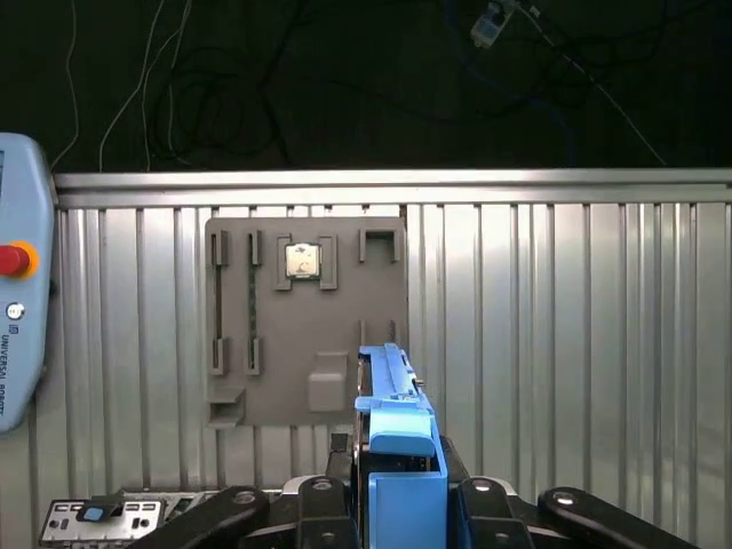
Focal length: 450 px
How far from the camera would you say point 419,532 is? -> 4.5 inches.
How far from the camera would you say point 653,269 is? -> 19.4 inches.
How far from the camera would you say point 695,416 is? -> 19.6 inches.
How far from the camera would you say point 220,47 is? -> 51.3 inches.
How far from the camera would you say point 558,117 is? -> 52.6 inches.
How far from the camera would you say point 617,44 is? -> 52.4 inches.
